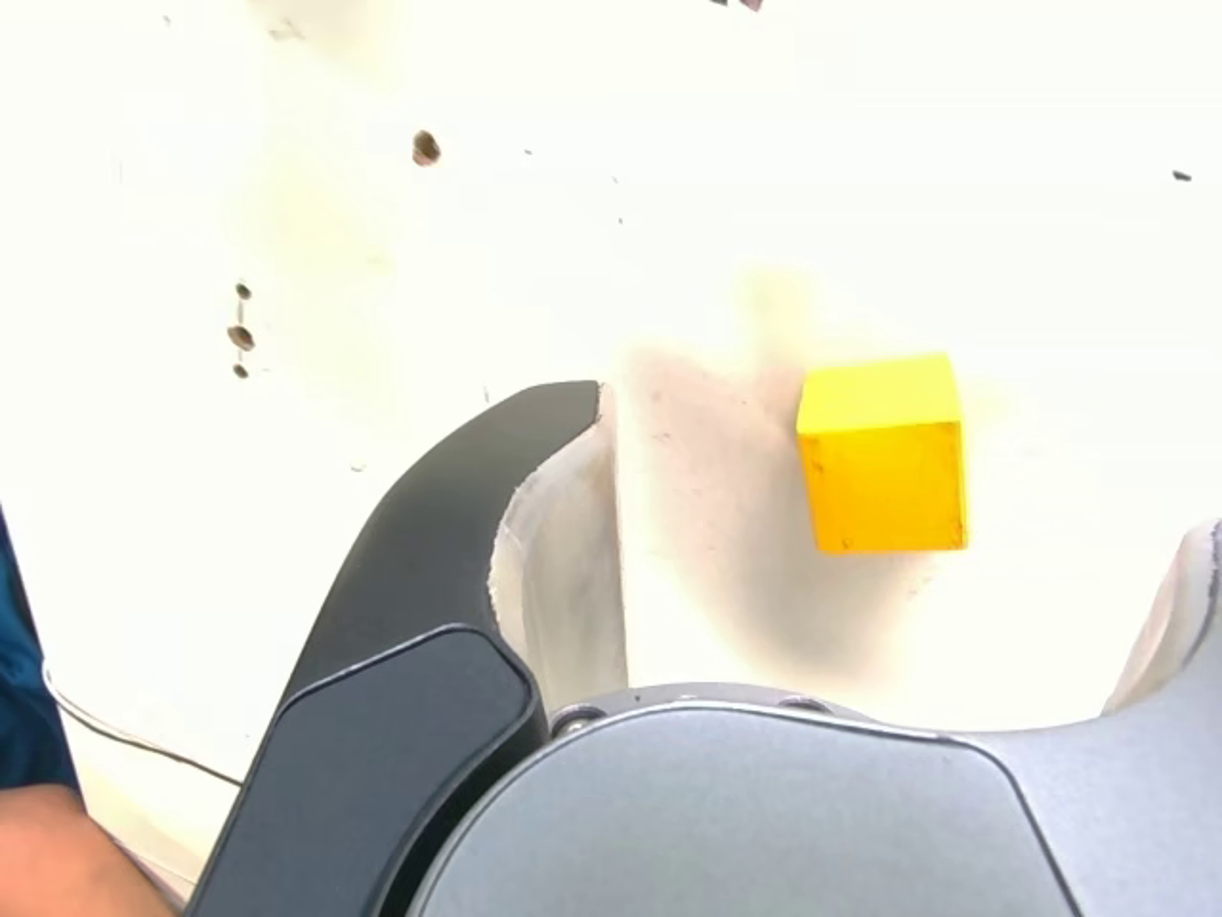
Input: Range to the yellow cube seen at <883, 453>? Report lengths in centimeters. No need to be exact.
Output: roughly 19 centimeters
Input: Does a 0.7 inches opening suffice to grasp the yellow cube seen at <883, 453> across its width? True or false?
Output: false
